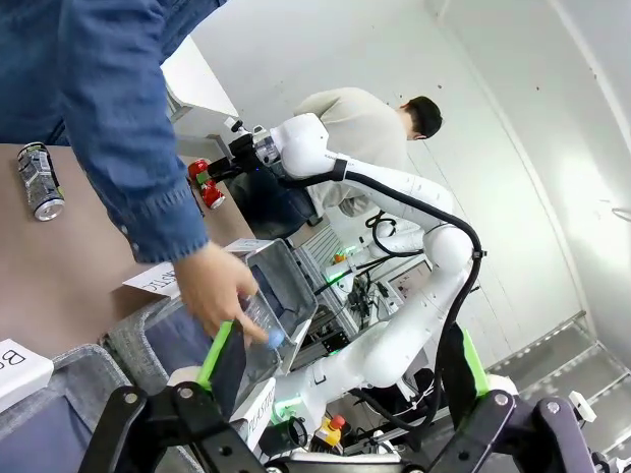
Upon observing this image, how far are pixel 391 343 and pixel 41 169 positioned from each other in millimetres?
762

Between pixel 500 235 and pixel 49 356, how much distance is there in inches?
152.67

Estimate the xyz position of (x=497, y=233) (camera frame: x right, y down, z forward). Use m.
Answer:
(1.889, -0.050, 3.511)

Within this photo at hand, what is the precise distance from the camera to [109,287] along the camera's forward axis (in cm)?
55.2

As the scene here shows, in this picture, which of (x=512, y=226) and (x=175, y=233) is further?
(x=512, y=226)

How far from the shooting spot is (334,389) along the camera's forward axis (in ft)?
2.708

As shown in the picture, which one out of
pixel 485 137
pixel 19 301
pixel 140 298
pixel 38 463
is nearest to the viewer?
pixel 38 463

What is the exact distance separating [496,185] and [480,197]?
0.704ft

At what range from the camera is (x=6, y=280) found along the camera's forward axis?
1.219 ft

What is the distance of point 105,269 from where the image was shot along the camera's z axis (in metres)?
0.569

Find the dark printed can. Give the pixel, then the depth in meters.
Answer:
(39, 179), 0.464 meters

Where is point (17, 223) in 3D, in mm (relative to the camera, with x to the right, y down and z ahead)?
(-460, -28, 436)

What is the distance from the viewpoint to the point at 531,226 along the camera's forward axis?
3.429 m

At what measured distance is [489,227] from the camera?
11.550 ft

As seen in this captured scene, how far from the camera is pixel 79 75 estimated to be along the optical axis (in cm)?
29.9

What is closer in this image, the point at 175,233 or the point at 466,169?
the point at 175,233

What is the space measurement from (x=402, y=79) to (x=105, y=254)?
11.608ft

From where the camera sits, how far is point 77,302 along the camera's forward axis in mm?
471
